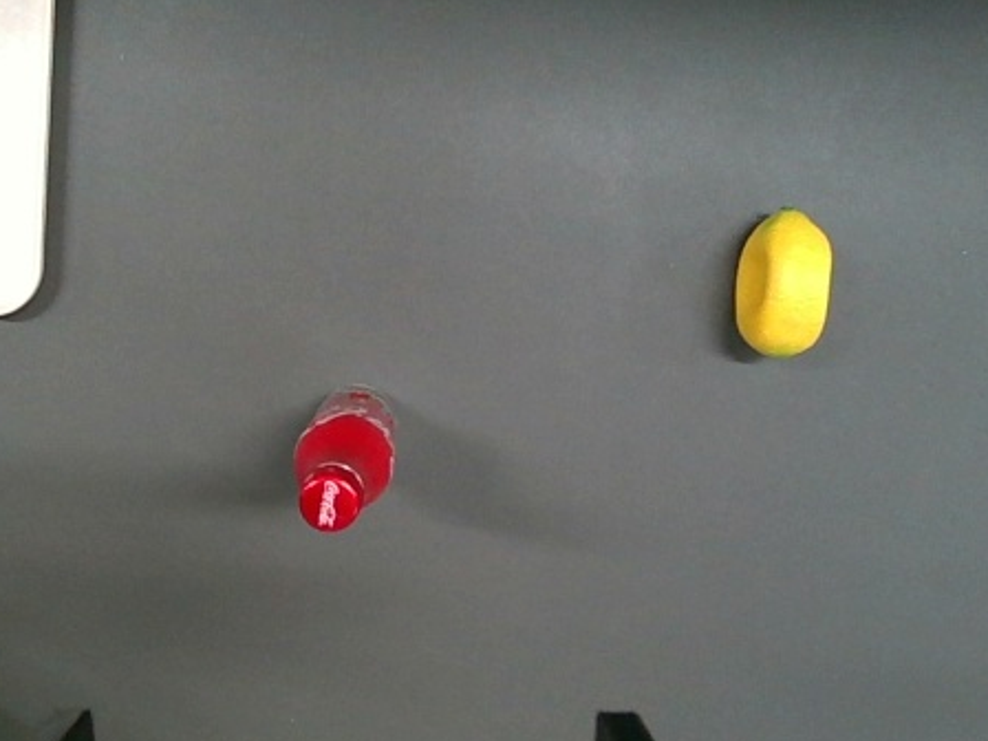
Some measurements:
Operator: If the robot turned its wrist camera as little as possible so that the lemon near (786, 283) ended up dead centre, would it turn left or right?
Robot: right
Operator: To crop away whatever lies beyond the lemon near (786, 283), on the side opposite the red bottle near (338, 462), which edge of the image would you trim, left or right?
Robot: right
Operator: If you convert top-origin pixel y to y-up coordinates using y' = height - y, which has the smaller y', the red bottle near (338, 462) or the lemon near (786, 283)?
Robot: the red bottle
